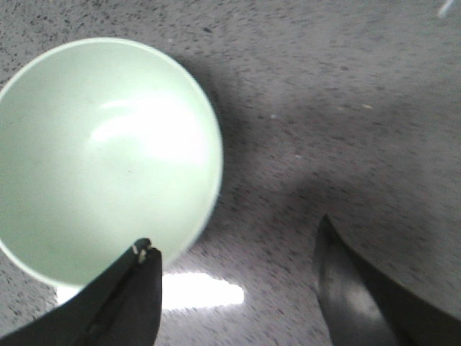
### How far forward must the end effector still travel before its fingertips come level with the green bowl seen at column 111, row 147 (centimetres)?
13.7 cm

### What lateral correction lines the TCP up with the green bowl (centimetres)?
left 8.5 cm

